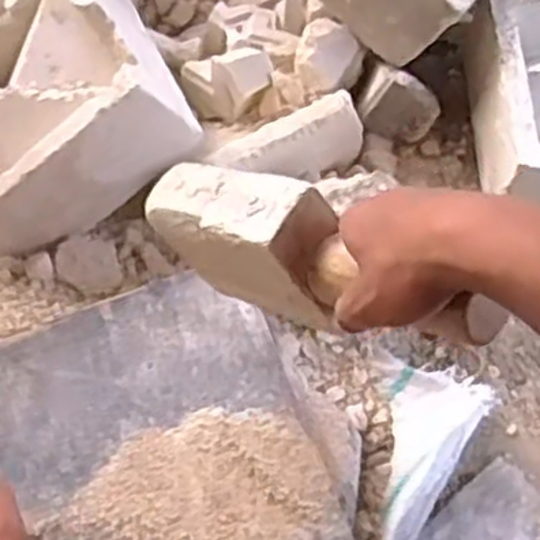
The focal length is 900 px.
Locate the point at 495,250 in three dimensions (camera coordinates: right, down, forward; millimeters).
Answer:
(96, -9, 387)

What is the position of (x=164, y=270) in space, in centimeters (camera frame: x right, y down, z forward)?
(-9.2, 0.0, 78.3)

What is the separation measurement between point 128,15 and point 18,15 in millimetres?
100

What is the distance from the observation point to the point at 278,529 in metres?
0.63

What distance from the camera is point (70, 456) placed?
65.4 cm

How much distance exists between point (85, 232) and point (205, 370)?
193 mm

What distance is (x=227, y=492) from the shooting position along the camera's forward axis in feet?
2.10

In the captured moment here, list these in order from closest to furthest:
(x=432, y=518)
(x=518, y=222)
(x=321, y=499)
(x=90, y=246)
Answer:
(x=518, y=222) → (x=321, y=499) → (x=432, y=518) → (x=90, y=246)

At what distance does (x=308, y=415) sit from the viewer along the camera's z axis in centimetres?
67.8

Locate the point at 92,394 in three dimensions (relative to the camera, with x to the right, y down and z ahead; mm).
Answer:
(-132, 93, 675)

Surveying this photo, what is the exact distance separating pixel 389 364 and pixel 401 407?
3.9 cm

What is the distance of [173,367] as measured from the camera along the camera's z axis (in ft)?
2.24

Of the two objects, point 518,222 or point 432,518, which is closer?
point 518,222

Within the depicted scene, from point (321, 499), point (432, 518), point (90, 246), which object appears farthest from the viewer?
point (90, 246)

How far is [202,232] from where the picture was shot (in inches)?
21.93

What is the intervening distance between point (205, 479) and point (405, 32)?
1.402ft

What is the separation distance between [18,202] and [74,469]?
0.744 ft

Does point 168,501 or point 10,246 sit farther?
point 10,246

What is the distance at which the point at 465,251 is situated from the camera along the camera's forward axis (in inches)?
15.53

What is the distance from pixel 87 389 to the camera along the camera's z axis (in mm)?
678

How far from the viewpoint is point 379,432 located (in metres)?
0.72

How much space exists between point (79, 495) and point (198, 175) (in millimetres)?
243
